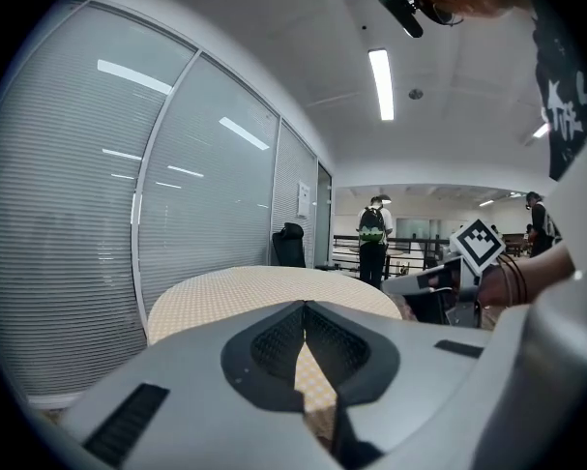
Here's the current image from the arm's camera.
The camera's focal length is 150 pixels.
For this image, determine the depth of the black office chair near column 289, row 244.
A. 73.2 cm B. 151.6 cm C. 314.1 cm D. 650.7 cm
B
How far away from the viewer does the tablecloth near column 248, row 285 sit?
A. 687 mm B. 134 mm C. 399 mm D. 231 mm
A
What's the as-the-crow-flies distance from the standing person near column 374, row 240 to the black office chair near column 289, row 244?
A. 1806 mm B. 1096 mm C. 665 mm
B
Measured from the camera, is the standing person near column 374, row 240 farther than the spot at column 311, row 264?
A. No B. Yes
A
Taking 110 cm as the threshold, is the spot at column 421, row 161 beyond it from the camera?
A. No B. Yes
B
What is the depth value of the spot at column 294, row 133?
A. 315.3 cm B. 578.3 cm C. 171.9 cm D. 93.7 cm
C
